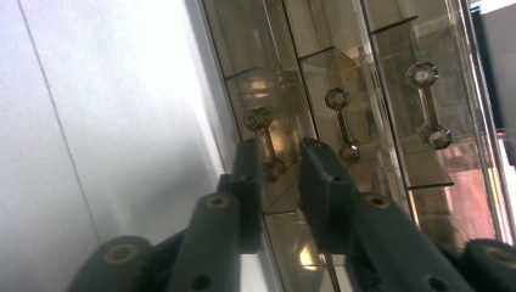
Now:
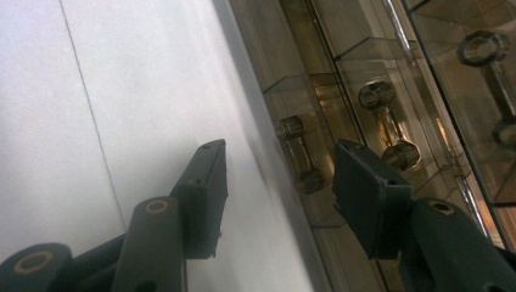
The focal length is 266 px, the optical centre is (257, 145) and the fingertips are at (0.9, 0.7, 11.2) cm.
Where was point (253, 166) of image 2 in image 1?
[215, 153]
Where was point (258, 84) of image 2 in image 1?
[218, 68]
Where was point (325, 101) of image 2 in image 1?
[286, 93]
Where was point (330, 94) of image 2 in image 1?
[290, 87]
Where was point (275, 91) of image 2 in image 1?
[239, 80]
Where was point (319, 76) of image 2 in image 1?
[282, 71]
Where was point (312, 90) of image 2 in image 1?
[277, 82]
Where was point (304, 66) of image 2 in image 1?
[275, 58]
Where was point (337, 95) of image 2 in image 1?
[297, 90]
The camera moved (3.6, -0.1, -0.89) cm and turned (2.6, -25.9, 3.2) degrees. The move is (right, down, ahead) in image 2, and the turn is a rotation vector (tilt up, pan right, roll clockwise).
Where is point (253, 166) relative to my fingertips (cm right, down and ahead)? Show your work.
Match in image 1: (215, 153)
Lens distortion: small
Corrected for the turn = (215, 153) rotated by (-2.6, 25.9, -3.2) degrees = (339, 165)
Parallax in x = 339 - 253 = 86 px
Pixels from centre = 339 - 257 = 82 px
Depth = (focal length * move right - pixels from centre * move ahead) / parallax = (266 * 3.6 - 82 * (-0.89)) / 86 = (957.6 - (-72.98)) / 86 = 1030.58 / 86 = 12.0 cm
Right of the camera = (x - centre x) * depth / focal length = (253 - 257) * 12.0 / 266 = -0.2 cm
Down from the camera = (y - centre y) * depth / focal length = (166 - 145) * 12.0 / 266 = 0.9 cm
Offset = (right, down, depth) - fingertips = (-0.2, 0.9, 12.0) - (0.9, 0.7, 11.2) = (-1.1, 0.2, 0.8) cm
Between the fingers? maybe
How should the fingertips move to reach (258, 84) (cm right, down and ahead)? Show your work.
Match in image 1: (218, 68)
Lens distortion: small
Corrected for the turn = (218, 68) rotated by (-2.6, 25.9, -3.2) degrees = (337, 78)
Parallax in x = 337 - 258 = 79 px
Pixels from centre = 337 - 257 = 80 px
Depth = (focal length * move right - pixels from centre * move ahead) / parallax = (266 * 3.6 - 80 * (-0.89)) / 79 = (957.6 - (-71.2)) / 79 = 1028.8 / 79 = 13.0 cm
Right of the camera = (x - centre x) * depth / focal length = (258 - 257) * 13.0 / 266 = 0.0 cm
Down from the camera = (y - centre y) * depth / focal length = (84 - 145) * 13.0 / 266 = -3.0 cm
Offset = (right, down, depth) - fingertips = (0.0, -3.0, 13.0) - (0.9, 0.7, 11.2) = (-0.9, -3.7, 1.8) cm
Between the fingers? no
